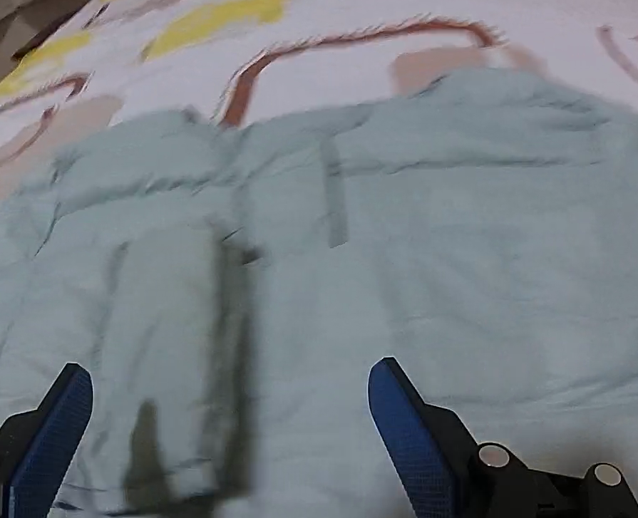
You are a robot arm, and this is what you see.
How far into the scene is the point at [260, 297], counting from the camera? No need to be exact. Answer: 18 cm
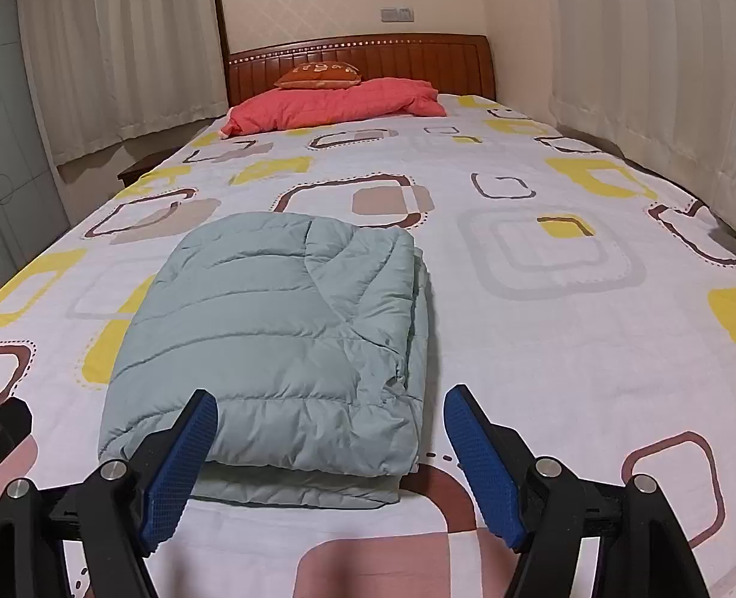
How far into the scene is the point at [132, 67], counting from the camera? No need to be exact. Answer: 139 cm
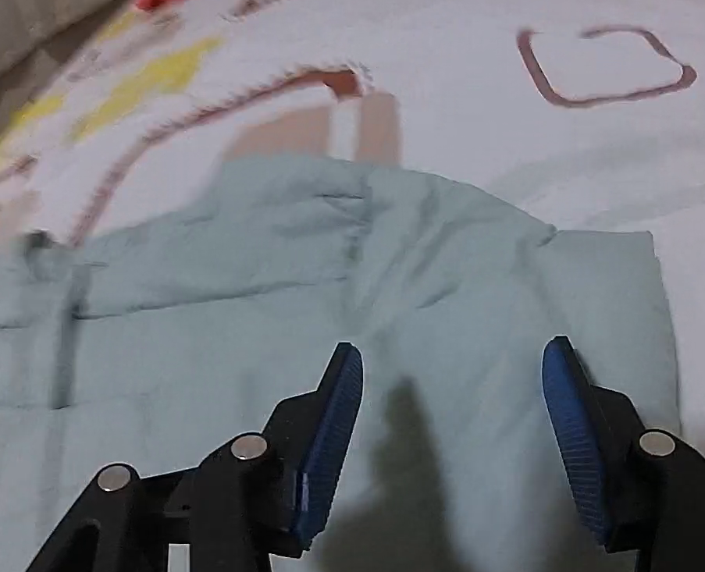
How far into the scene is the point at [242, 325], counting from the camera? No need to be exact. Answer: 20 cm
